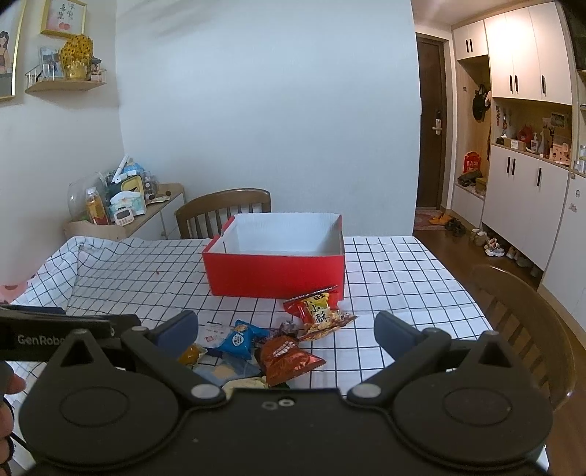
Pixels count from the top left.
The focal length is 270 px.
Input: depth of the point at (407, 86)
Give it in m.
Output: 1.121
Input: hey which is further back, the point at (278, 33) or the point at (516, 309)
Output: point at (278, 33)
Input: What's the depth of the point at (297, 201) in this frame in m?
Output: 1.438
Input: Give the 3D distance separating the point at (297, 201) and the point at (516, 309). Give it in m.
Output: 1.158
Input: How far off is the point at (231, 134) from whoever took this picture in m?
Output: 1.271
